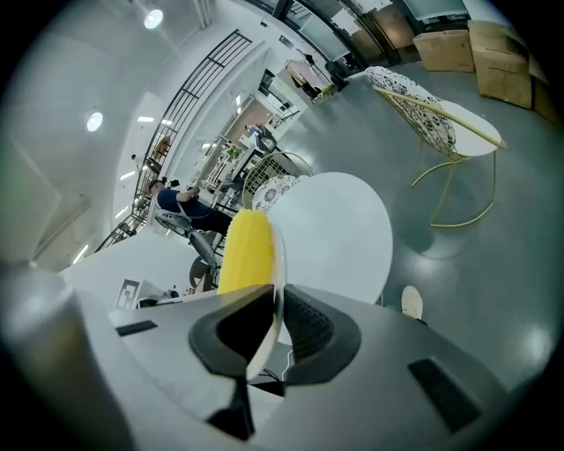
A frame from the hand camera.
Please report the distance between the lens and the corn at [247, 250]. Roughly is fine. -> About 12 centimetres.
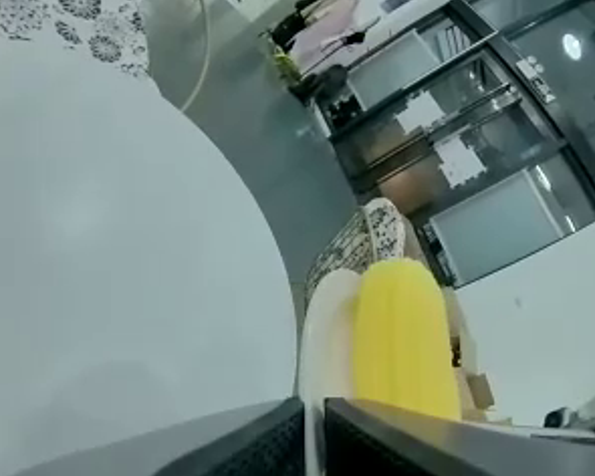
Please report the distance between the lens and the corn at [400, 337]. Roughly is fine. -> About 13 centimetres.
